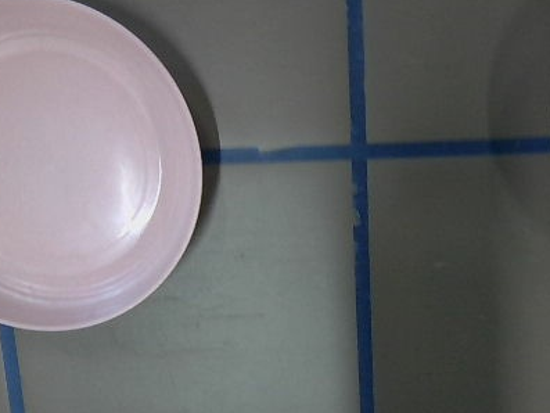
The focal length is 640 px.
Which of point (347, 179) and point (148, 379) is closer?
point (347, 179)

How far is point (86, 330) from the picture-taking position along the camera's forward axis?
0.449m

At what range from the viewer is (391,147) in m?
0.409

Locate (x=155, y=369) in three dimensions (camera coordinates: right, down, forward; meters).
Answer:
(-0.082, 0.112, 0.447)

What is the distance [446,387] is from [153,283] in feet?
0.688

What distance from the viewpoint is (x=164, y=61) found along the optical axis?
41.7cm

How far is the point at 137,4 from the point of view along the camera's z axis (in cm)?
41.4

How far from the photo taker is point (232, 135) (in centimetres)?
41.9

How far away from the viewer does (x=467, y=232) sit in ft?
1.350

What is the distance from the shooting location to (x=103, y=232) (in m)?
0.436

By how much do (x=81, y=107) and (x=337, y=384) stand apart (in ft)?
0.813

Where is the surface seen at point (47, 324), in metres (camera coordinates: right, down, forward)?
(-0.149, 0.079, 0.436)

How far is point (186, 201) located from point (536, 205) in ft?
0.743

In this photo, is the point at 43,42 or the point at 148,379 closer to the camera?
the point at 43,42

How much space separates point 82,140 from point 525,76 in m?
0.284

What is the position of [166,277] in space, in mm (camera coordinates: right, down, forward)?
(-72, 48, 438)

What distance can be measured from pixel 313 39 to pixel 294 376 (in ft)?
0.732

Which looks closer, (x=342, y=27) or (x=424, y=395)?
(x=342, y=27)

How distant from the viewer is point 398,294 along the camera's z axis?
42.2cm

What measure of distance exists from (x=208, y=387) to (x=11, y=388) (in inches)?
5.39

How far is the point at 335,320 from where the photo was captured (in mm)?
429
